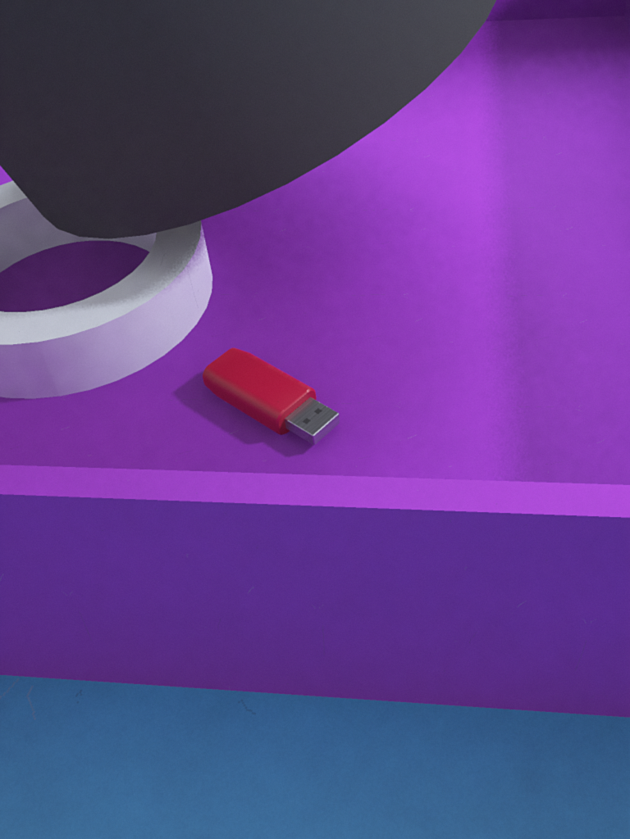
### The spot at pixel (x=478, y=709) further away than the USB stick at (x=269, y=396)? (Y/N)
N.

### For the spot at pixel (x=552, y=700) and the spot at pixel (x=604, y=24), whose distance to the camera is larger?
spot at pixel (x=604, y=24)

### Need depth of the spot at pixel (x=186, y=98) from the camera. Give it in centimetres. Digits only.
24.1

### From the viewpoint of this shot, is the spot at pixel (x=168, y=797) under 10 cm away? (Y/N)
N.

### Give me the range from the camera to the spot at pixel (x=304, y=49). Give it in centimetres. Digits only.
23.9

